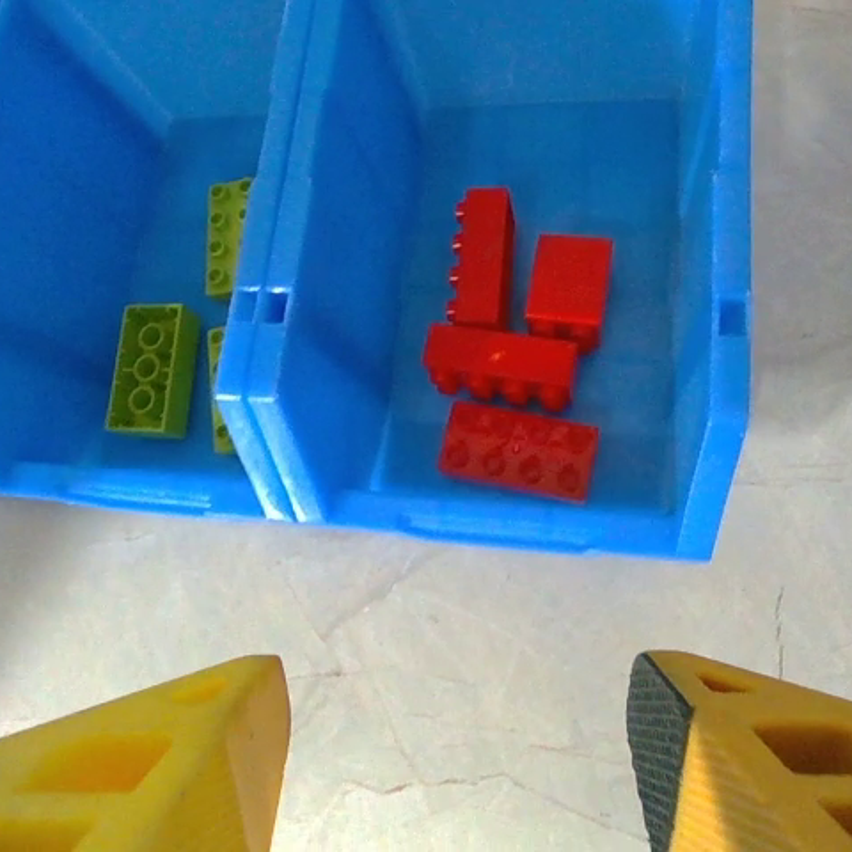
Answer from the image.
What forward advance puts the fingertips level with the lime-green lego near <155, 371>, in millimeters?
253
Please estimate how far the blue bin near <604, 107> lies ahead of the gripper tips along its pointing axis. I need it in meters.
0.307
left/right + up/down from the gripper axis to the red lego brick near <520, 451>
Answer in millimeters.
right by 28; down by 65
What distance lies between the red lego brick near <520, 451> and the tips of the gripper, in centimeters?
20.3
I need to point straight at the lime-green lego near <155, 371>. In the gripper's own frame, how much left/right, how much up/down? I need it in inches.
left by 5.8; down by 2.2
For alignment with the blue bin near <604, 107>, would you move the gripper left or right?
right
